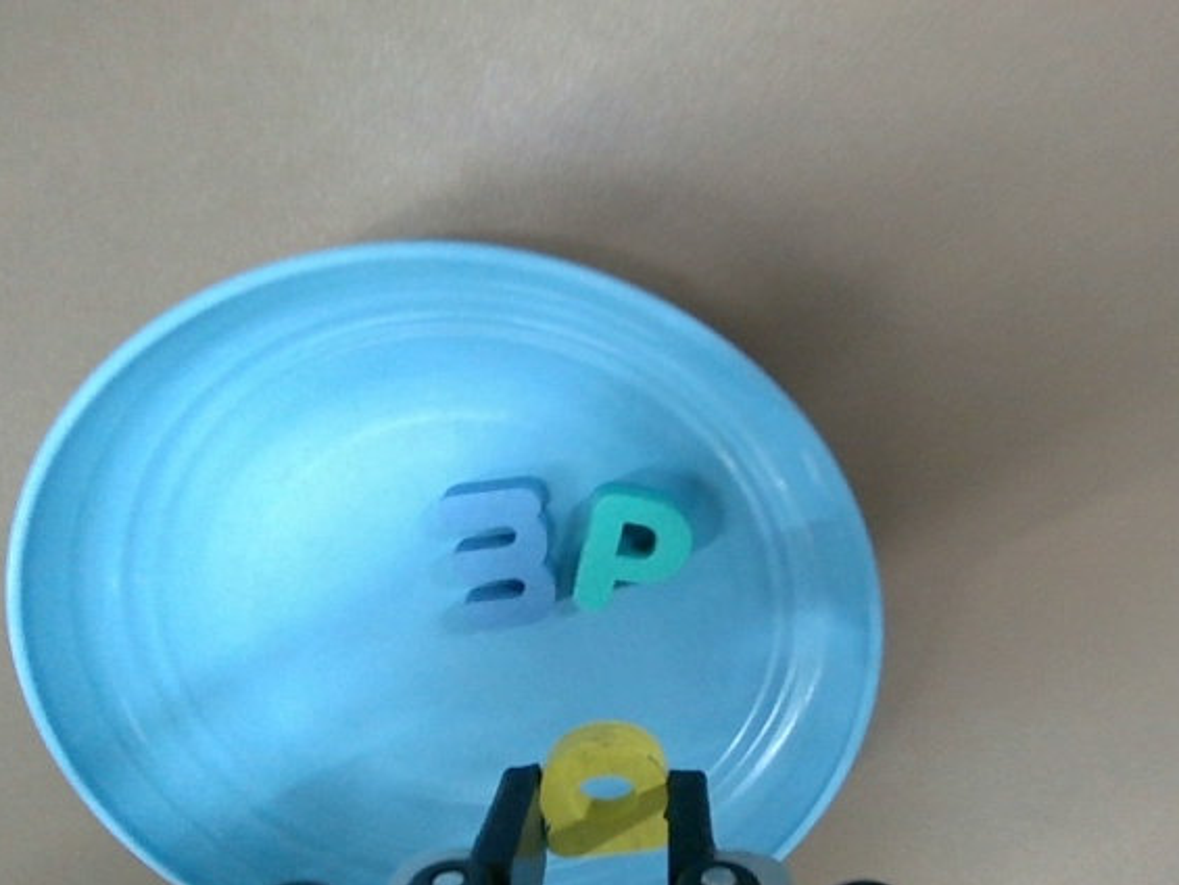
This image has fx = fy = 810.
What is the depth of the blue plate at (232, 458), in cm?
17.5
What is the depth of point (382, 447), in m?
0.186
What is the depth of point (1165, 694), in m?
0.237
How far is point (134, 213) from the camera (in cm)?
17.0
